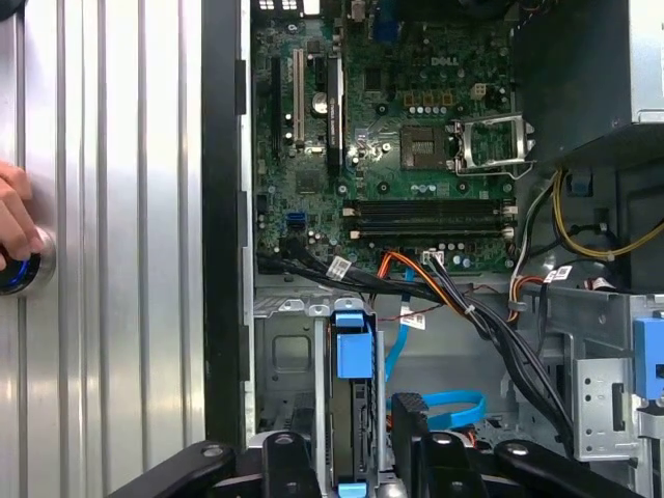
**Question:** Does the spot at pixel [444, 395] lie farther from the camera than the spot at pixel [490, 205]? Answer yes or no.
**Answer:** no

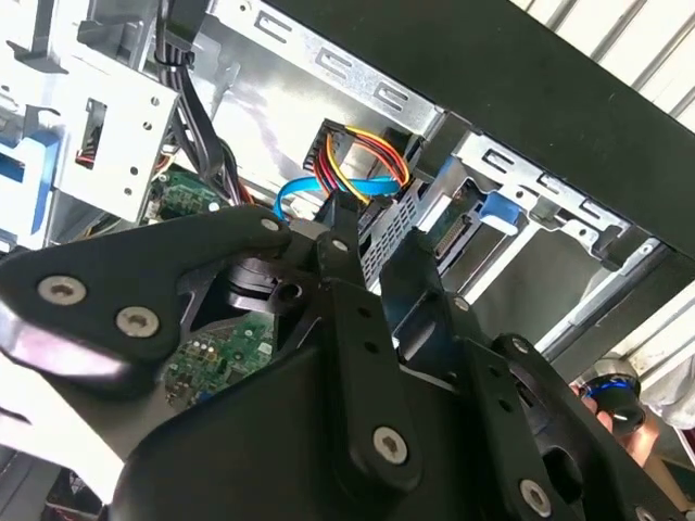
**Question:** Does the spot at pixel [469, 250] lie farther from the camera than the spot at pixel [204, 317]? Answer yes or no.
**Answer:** yes

